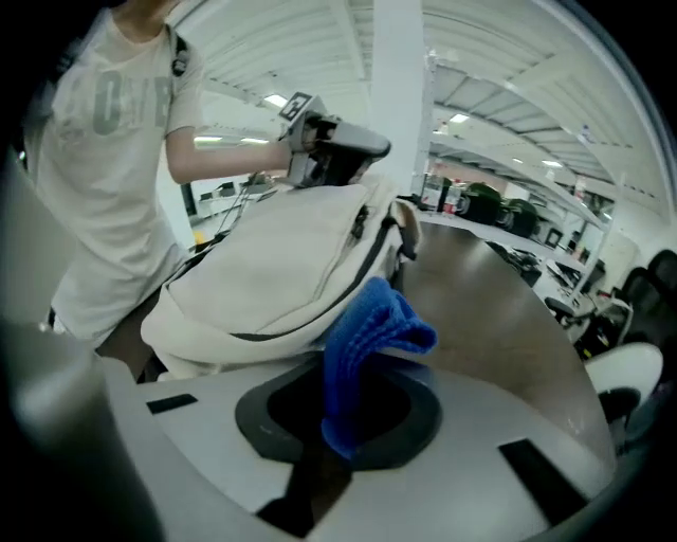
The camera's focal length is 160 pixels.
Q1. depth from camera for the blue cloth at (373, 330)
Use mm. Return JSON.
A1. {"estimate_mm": 78}

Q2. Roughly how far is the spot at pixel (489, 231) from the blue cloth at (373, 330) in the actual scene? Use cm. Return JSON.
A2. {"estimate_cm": 115.4}

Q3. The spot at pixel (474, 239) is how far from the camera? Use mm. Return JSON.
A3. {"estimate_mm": 476}

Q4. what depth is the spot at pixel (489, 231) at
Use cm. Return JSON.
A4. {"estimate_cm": 76.2}

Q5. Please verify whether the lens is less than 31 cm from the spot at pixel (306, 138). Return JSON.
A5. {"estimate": true}

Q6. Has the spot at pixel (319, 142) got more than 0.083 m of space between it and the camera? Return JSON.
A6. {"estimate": true}

